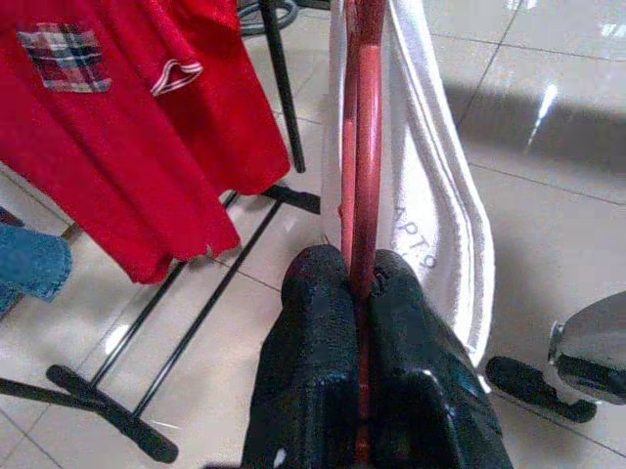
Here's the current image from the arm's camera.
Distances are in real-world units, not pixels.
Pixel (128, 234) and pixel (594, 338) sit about 28 inches from each other.
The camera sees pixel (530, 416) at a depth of 29 inches.
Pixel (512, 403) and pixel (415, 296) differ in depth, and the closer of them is pixel (415, 296).
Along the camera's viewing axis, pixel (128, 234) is 28 inches out.
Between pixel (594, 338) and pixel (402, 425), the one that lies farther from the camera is pixel (594, 338).
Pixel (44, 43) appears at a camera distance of 19 inches.
